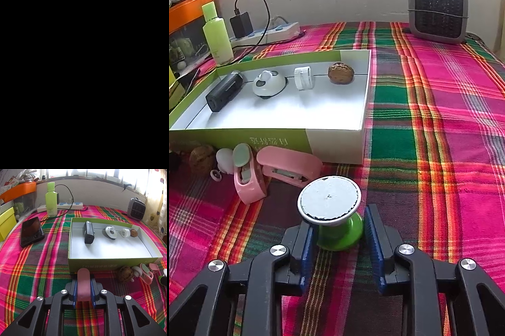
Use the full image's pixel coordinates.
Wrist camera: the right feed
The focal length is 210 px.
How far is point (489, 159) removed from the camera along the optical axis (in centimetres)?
14.4

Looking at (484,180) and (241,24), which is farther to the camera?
(241,24)

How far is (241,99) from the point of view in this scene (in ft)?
0.81

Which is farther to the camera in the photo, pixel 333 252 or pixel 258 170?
pixel 258 170

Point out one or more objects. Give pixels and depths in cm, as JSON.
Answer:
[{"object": "pink stapler", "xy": [290, 166], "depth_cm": 13.9}, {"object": "pink dispenser", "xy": [247, 182], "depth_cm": 14.0}, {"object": "heater", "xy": [438, 11], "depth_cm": 26.6}]

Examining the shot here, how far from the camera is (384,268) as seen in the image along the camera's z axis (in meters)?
0.07

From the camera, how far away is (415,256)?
0.07 m

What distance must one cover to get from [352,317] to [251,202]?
10.4 centimetres

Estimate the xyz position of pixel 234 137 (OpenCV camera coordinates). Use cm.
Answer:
(-8.5, -2.4, 15.6)

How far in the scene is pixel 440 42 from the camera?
1.051 feet

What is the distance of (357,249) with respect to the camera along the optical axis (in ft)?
0.40

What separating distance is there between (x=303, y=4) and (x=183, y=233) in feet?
2.13

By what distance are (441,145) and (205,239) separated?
0.684 ft

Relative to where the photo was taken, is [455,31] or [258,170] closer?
[258,170]

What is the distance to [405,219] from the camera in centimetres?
12.8

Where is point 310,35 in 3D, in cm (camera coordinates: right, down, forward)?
(-6.0, -30.0, 40.0)

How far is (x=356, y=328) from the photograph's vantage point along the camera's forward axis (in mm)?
90

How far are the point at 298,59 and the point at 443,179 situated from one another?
21.9 centimetres
